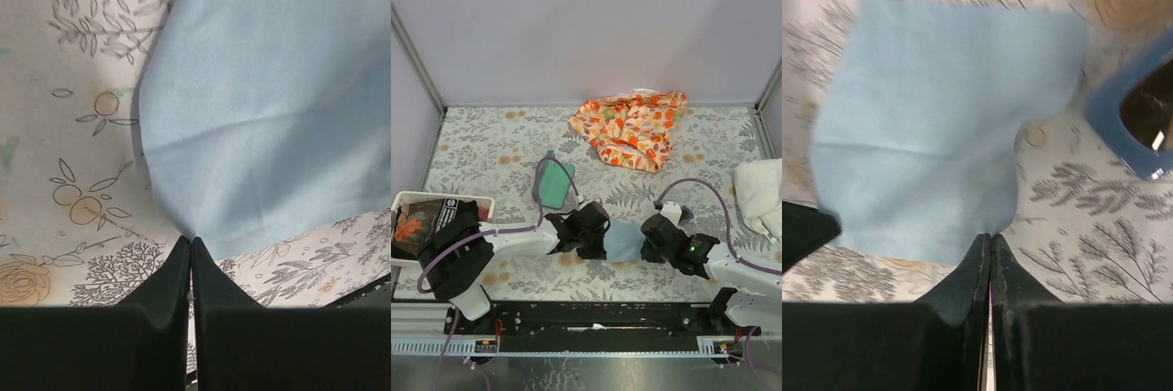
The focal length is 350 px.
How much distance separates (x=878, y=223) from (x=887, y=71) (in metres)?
0.08

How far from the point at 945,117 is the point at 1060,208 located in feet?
0.24

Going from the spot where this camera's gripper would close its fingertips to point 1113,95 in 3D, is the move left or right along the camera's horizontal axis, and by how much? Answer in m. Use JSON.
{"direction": "right", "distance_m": 0.045}

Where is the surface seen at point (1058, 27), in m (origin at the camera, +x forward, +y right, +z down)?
(0.153, 0.035, -0.074)

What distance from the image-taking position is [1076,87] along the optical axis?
156mm

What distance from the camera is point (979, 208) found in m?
0.17

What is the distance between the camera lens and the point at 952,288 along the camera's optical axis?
3.46 inches

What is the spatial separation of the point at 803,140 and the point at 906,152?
0.07 m

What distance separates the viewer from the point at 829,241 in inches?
7.93

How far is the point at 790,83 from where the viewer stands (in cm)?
20.7

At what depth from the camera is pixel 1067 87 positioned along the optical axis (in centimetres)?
15.7

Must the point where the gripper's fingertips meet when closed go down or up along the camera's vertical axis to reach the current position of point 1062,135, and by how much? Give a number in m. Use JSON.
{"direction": "up", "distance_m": 0.048}

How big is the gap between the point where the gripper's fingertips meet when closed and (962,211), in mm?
33

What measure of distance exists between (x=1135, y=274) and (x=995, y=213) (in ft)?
0.24

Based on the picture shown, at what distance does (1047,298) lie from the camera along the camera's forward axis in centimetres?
8.0

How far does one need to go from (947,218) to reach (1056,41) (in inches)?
3.83

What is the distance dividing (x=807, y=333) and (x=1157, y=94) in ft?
0.45

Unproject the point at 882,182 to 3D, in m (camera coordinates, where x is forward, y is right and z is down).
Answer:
(0.188, -0.050, -0.007)

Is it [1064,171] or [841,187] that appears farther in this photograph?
[841,187]

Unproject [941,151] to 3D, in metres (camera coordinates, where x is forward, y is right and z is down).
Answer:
(0.179, -0.018, -0.022)

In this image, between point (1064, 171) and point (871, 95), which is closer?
point (1064, 171)

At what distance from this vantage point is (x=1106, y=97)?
0.13 meters

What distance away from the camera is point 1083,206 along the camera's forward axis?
0.17 metres

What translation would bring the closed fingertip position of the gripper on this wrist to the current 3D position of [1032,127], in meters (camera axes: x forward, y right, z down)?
(0.018, 0.021, -0.052)

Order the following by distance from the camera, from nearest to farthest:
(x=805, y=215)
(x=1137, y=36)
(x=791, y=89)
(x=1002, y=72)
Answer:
(x=1137, y=36)
(x=1002, y=72)
(x=805, y=215)
(x=791, y=89)

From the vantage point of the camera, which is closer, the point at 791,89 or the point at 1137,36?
the point at 1137,36

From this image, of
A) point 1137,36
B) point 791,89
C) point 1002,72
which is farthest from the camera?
point 791,89
